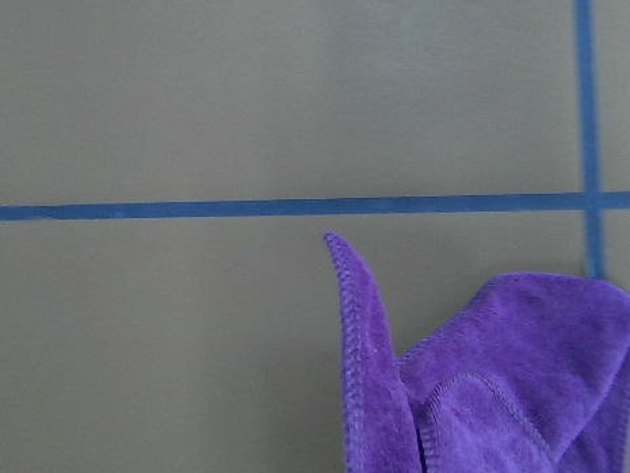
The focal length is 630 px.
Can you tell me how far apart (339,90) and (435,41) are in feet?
0.214

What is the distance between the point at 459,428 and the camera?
0.256m

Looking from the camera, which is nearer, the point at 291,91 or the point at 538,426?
the point at 538,426

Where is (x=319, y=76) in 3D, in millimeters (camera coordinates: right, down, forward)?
(3, -100, 397)

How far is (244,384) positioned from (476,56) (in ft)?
0.799

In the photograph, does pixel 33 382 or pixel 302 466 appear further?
pixel 33 382

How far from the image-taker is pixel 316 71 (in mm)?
397

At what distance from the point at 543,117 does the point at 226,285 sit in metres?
0.215

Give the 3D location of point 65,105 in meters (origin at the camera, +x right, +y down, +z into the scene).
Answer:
(-0.166, -0.088, 0.422)

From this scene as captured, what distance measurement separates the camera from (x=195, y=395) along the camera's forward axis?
384mm

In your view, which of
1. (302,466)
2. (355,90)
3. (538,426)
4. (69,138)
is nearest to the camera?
(538,426)

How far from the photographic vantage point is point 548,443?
0.995 feet

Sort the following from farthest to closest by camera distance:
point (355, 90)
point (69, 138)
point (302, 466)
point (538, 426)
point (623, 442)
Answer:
point (69, 138) → point (355, 90) → point (302, 466) → point (623, 442) → point (538, 426)

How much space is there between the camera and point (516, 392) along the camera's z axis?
321 millimetres

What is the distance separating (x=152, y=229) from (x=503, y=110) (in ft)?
0.750

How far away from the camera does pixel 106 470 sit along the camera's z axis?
0.387 m

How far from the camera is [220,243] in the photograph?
393mm

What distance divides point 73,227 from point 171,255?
0.070m

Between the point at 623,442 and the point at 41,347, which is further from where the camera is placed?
the point at 41,347

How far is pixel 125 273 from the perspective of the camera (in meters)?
0.401

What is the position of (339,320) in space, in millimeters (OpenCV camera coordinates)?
(15, 51, 376)

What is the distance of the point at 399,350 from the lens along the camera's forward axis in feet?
1.204

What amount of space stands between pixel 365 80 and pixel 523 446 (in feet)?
0.757
